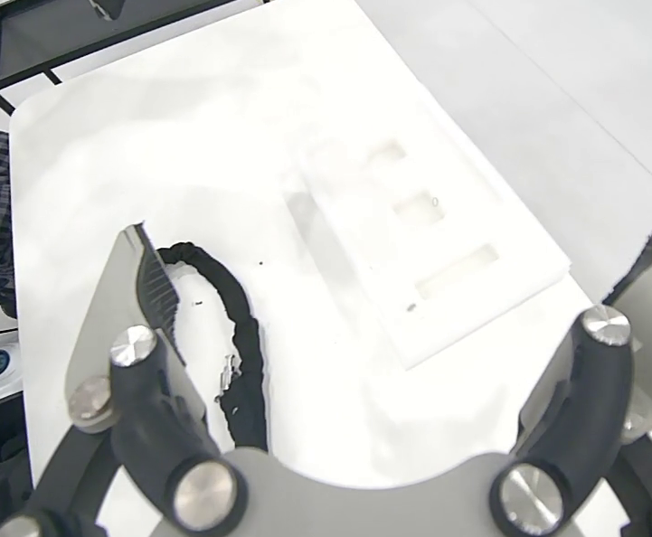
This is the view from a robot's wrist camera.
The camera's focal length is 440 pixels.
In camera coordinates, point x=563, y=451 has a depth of 66 mm.
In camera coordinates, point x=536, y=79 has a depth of 1299 mm.
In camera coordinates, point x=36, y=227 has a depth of 618 mm.
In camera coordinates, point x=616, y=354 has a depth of 72 mm.
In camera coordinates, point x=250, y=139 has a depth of 608 mm.
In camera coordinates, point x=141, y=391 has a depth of 86 mm.
